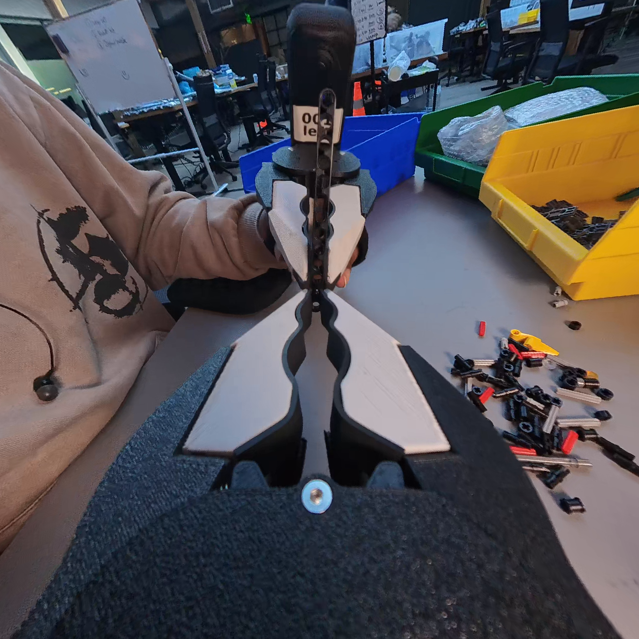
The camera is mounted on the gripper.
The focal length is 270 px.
What distance is the spot at (119,190) from the camera at? [cm] Number only. Answer: 32.0
Give the depth of the spot at (73,378) relative to the camera. [cm] Number only. Answer: 23.8
The spot at (145,386) or the spot at (396,258), which one's closer? Answer: spot at (145,386)
depth of the spot at (462,604)
[cm] Number only. Answer: 4.0
Need depth of the spot at (509,408) from the camera. [cm] Number only. Answer: 19.2
What's the camera depth reading for the spot at (61,48)? [cm] Number only. Answer: 220.9
